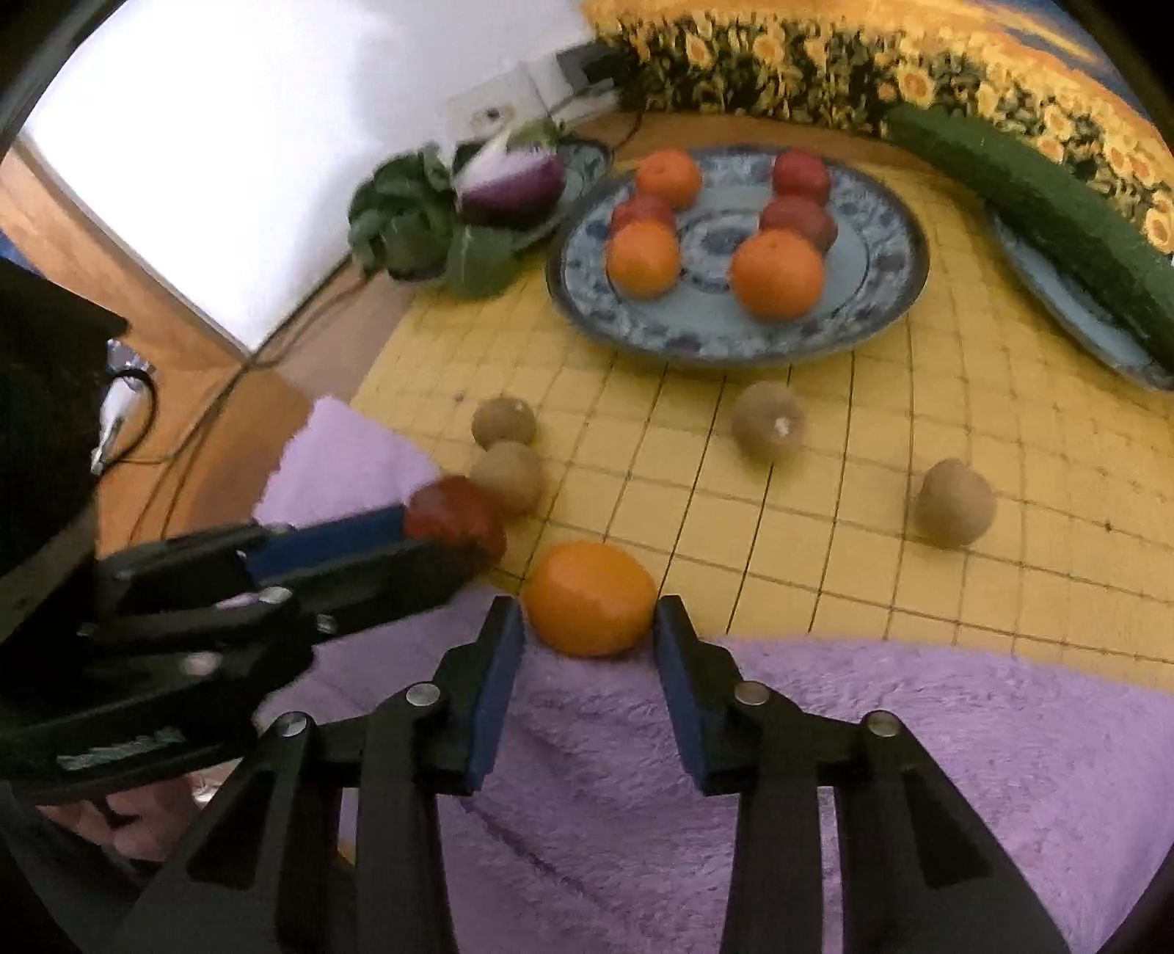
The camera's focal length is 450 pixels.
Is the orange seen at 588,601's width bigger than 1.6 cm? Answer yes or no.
yes
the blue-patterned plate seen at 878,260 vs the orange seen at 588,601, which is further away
The blue-patterned plate is farther.
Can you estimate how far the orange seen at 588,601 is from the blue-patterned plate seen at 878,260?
The distance is about 18.1 cm.
